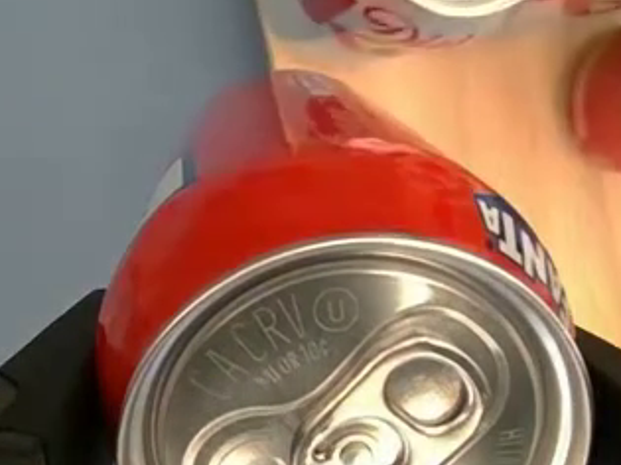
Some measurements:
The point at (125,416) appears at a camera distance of 0.075 m.
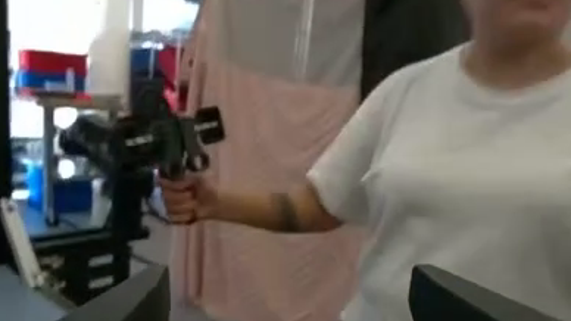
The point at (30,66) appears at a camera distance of 2.903 m.
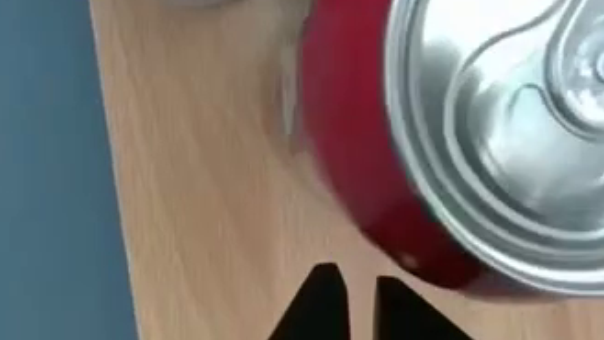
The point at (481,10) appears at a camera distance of 0.081 m.
